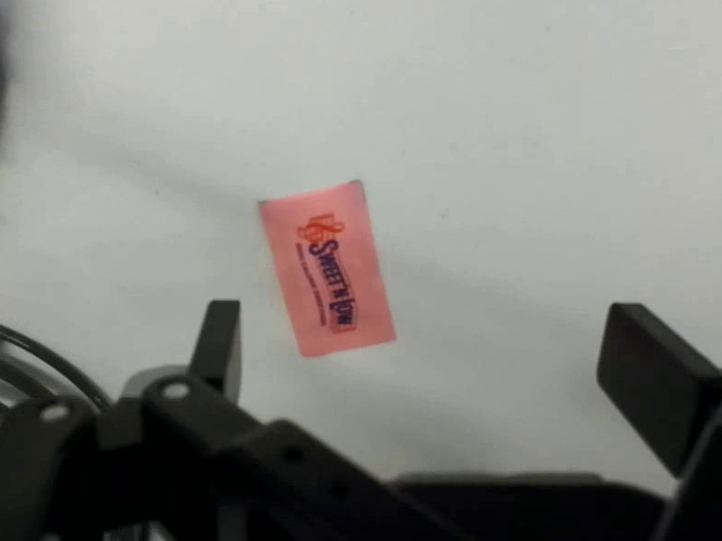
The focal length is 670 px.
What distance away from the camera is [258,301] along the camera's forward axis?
248 mm

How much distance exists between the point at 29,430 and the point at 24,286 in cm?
16.6

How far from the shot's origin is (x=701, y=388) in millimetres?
132

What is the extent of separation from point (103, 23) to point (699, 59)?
18.9 cm

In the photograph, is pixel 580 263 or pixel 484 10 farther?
pixel 580 263

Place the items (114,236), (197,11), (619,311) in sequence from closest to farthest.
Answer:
(619,311)
(197,11)
(114,236)

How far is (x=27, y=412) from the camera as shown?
10.3 centimetres

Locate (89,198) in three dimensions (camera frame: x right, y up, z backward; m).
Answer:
(-0.098, 0.026, -0.233)

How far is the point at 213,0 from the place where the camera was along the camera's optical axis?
0.21 m

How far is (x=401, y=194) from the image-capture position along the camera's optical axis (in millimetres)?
234

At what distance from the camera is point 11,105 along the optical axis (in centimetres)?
22.0

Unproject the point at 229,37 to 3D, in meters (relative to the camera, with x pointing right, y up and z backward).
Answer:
(-0.043, 0.076, -0.214)

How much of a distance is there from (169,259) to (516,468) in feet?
0.52

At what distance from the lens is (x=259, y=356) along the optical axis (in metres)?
0.26

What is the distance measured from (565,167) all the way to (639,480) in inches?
5.18

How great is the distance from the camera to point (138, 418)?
0.11 meters

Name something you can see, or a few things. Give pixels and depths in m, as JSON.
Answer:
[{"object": "pink packet", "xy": [330, 269], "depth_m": 0.244}, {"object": "white table", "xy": [526, 158], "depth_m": 0.231}]

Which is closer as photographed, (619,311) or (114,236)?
(619,311)
